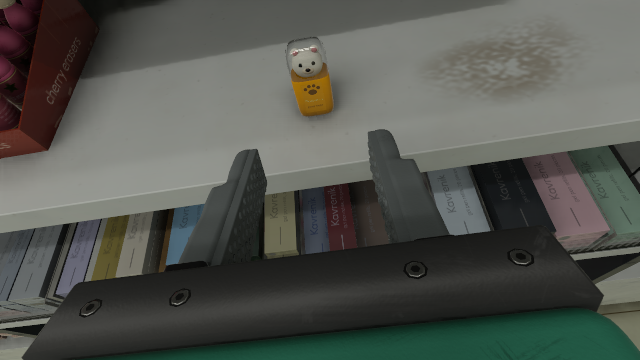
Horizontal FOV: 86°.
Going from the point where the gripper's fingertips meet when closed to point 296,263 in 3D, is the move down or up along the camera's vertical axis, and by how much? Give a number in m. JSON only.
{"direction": "down", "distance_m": 0.029}

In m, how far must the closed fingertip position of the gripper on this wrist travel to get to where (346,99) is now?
0.103

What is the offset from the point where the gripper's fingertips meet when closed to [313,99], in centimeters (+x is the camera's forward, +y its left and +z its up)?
(6.9, 0.2, 4.4)

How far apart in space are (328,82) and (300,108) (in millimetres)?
29

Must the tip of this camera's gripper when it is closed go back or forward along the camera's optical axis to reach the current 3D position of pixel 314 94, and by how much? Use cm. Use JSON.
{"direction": "forward", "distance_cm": 6.5}

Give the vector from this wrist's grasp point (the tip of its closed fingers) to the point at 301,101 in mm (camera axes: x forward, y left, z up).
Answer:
(70, 10, 43)

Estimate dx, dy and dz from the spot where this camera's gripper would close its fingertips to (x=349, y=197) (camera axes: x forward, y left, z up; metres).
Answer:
(0.296, -0.041, -0.034)

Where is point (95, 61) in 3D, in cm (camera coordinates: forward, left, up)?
(32.6, 21.1, 11.2)

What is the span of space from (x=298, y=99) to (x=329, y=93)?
0.021 metres

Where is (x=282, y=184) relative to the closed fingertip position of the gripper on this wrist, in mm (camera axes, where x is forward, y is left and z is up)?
(75, 24, -14)

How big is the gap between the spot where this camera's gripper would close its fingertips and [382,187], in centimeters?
5.1

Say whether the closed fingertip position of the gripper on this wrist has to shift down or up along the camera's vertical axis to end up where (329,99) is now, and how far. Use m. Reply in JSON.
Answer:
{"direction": "up", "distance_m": 0.044}

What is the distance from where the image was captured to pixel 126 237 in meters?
0.437

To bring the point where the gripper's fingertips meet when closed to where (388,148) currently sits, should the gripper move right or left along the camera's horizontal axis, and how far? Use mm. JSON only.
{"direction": "right", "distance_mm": 30}

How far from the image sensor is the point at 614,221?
1.366 feet

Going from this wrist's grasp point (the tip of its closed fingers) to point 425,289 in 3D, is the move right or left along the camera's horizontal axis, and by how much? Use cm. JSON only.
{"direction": "right", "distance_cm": 2.2}

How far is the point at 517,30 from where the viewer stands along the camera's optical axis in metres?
0.264

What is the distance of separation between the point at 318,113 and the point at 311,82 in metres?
0.029

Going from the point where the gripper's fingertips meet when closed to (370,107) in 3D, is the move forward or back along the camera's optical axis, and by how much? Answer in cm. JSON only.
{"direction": "forward", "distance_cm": 8.1}

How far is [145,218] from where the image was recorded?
1.468 feet
